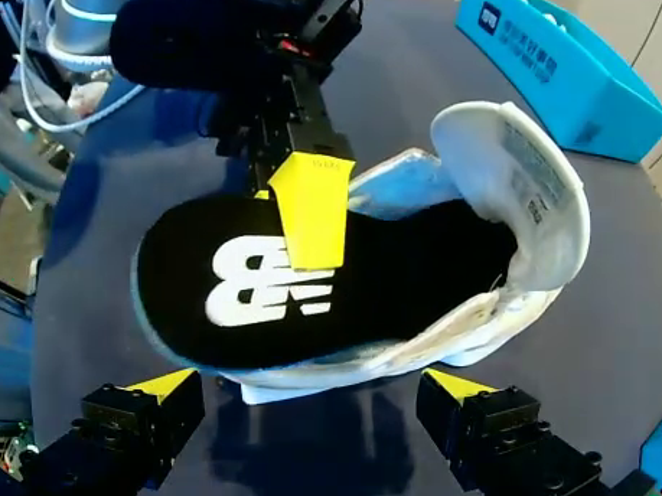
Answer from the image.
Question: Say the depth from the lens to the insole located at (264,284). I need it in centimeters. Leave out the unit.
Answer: 9.4

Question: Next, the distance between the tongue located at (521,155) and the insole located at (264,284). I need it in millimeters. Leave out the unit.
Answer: 95

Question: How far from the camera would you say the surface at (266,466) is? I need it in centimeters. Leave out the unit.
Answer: 16.2

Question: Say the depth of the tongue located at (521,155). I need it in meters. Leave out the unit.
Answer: 0.083

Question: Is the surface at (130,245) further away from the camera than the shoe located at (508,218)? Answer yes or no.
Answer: yes

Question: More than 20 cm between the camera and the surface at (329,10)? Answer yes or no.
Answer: no

